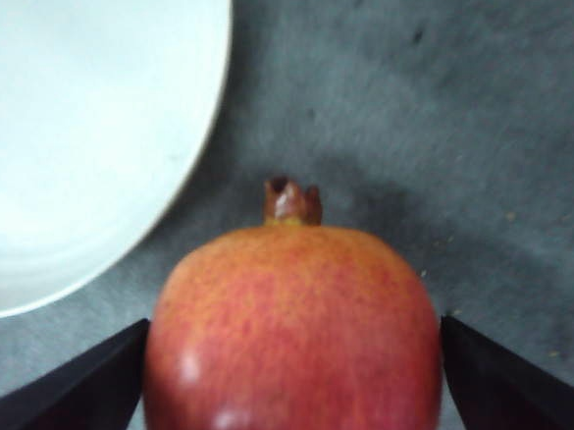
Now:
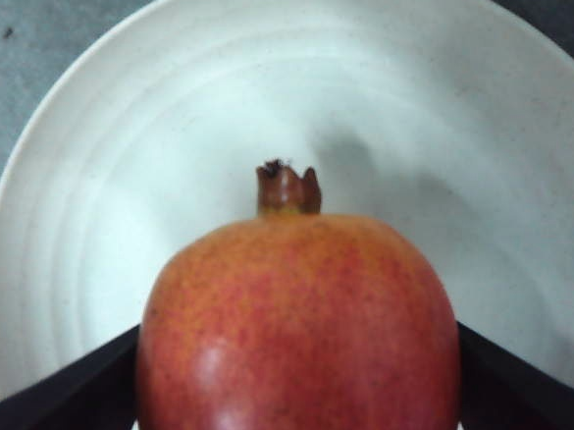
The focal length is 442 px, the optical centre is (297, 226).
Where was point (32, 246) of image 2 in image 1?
out of view
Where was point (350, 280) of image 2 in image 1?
moved
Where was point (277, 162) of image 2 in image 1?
moved
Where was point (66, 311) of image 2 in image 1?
out of view
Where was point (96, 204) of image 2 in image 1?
out of view
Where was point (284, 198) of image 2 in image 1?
moved
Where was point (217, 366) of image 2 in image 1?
moved
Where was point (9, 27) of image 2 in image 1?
out of view
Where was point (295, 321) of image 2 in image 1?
moved
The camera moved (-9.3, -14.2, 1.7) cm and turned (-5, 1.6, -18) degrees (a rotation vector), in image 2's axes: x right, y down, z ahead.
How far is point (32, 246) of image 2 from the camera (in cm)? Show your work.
Same point in image 1: out of view, so can't triangulate
Estimated depth ~ 14.4 cm
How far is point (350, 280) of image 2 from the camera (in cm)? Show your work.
Same point in image 1: it moved, so can't triangulate
Estimated depth ~ 8.5 cm
